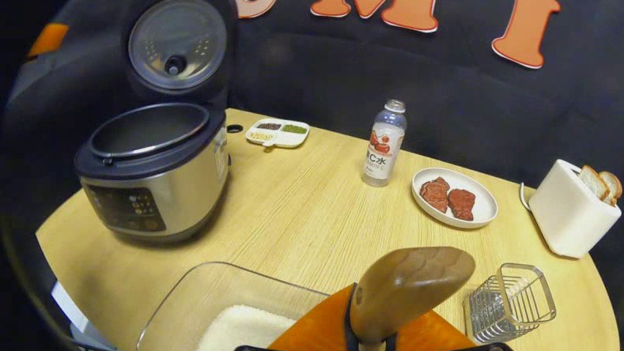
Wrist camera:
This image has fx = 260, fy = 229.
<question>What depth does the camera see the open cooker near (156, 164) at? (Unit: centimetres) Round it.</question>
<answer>25cm.</answer>
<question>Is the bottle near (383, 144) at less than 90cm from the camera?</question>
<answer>Yes.</answer>
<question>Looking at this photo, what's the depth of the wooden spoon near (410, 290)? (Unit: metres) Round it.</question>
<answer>0.07m.</answer>
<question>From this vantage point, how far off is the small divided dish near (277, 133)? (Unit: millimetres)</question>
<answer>685mm.</answer>
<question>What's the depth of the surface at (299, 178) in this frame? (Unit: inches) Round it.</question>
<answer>21in.</answer>
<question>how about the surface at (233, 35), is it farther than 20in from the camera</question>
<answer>No.</answer>
